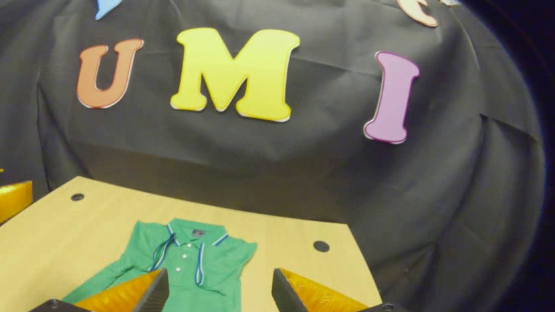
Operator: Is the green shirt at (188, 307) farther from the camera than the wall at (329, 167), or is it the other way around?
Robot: The wall, I'd say.
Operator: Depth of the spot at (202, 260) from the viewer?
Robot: I'd estimate 42.2 centimetres.
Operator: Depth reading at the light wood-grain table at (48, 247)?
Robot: I'd estimate 23.5 centimetres.
